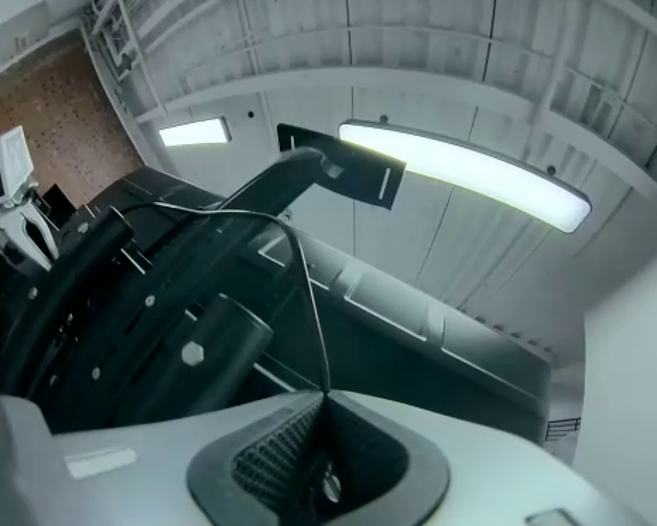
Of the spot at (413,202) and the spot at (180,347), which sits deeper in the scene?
The spot at (413,202)
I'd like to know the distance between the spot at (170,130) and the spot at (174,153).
Approximately 1.13 m
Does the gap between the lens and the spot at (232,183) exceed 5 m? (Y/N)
N
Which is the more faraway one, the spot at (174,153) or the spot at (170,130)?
The spot at (174,153)
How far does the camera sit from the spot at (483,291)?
Approximately 1.66 m
